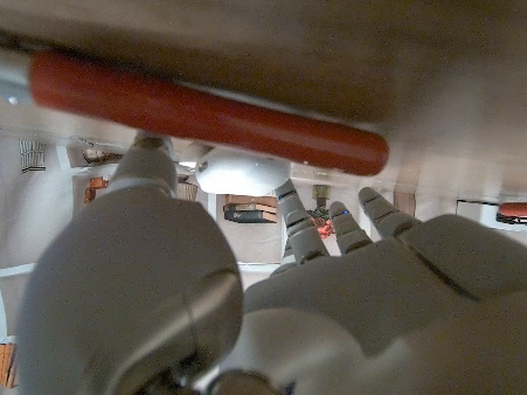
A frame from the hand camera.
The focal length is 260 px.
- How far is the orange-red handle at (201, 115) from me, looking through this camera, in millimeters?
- Approx. 59 mm.
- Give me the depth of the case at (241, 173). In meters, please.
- Approx. 0.140 m.
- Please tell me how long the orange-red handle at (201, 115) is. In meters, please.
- Approx. 0.085 m.
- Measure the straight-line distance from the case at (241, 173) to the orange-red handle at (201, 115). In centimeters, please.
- Approx. 8.2 cm.
